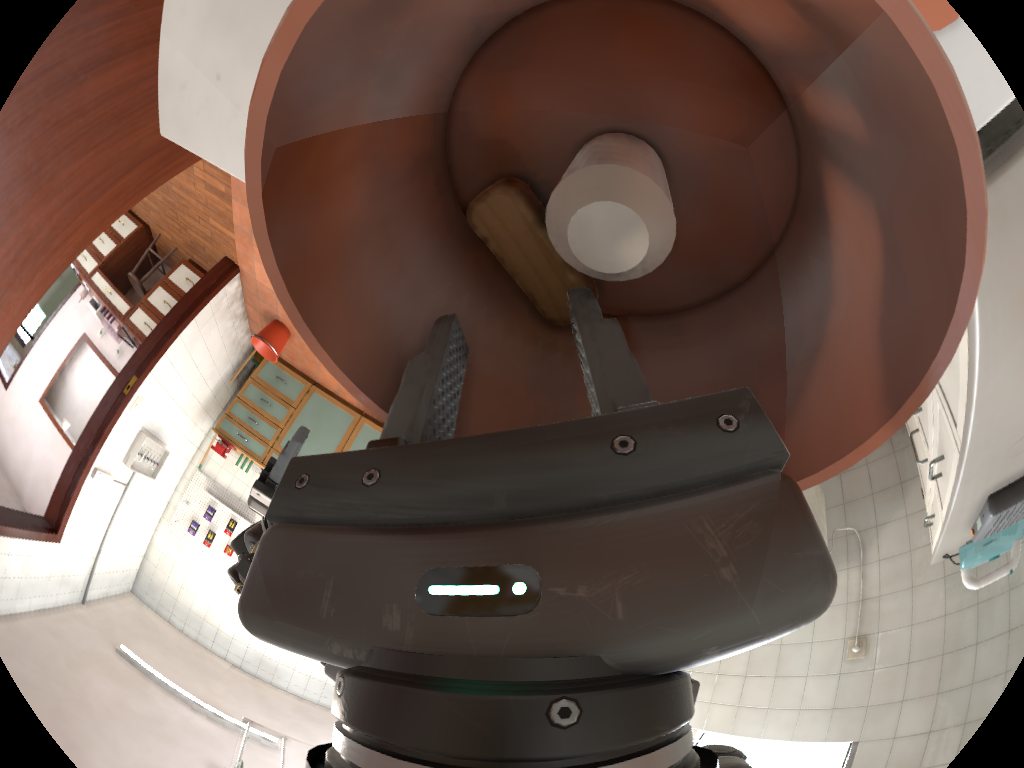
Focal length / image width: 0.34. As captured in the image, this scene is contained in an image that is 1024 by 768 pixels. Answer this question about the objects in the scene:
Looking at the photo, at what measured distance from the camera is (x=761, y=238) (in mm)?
152

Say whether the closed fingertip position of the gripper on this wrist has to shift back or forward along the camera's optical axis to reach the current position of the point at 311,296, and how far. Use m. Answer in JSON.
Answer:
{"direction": "back", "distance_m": 0.048}

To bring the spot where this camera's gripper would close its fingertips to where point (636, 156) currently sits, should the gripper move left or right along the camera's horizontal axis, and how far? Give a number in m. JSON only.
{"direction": "right", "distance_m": 0.045}

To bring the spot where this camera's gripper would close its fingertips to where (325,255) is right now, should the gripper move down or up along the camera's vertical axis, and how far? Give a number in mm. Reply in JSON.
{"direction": "up", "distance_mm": 18}

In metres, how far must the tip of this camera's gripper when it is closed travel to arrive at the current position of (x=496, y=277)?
0.082

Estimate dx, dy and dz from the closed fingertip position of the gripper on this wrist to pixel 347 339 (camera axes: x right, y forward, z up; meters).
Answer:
(-0.064, -0.029, -0.011)

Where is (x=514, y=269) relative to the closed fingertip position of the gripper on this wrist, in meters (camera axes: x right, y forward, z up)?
(0.000, 0.040, 0.037)

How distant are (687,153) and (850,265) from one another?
0.317ft

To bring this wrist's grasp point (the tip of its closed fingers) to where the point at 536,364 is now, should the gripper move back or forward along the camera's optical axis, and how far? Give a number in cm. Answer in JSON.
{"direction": "forward", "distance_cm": 5.4}

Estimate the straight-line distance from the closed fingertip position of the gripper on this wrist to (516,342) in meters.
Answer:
0.057

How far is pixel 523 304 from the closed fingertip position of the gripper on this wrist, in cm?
7.8

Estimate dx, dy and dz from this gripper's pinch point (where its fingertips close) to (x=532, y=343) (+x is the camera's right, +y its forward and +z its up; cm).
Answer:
(1.1, 6.1, -0.3)

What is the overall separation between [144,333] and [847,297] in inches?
118.34

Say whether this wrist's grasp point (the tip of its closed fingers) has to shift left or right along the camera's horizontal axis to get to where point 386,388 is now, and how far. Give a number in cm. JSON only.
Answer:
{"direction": "left", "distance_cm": 5.3}

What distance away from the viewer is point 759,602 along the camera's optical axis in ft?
0.103

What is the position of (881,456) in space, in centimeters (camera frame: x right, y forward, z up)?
(162.9, 89.4, -32.0)

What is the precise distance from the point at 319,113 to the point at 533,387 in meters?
0.162

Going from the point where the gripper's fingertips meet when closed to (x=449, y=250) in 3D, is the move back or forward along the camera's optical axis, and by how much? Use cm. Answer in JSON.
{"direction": "forward", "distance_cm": 4.4}

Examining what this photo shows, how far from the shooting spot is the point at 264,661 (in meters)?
1.760

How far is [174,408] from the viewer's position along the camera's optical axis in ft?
5.415
